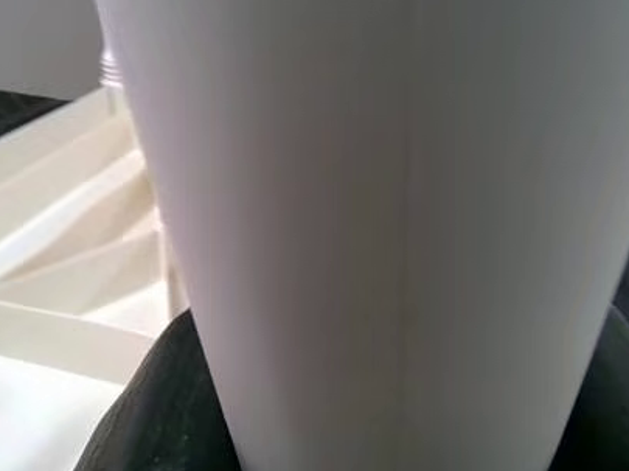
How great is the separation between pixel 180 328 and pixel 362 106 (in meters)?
0.04

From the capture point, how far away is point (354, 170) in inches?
1.88

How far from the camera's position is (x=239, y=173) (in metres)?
0.05

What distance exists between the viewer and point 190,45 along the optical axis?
4.6 cm

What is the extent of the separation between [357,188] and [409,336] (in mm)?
15

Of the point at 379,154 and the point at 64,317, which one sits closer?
the point at 379,154

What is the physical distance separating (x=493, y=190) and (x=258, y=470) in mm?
36

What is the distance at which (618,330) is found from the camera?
67mm

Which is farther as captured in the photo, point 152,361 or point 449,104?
point 152,361

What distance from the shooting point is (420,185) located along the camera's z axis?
0.158ft

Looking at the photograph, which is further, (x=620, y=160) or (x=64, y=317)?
(x=64, y=317)

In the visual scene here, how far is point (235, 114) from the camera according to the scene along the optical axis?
0.05m

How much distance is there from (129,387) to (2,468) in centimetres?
19.0

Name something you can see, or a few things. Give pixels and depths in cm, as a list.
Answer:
- white table leg (415, 193): 4.8 cm

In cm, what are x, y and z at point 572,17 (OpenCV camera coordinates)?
(1.8, -1.5, 4.3)

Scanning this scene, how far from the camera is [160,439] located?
58 millimetres

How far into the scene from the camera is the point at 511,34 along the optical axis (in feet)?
0.14

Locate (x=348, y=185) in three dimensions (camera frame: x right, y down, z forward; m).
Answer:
(0.003, -0.004, 0.049)
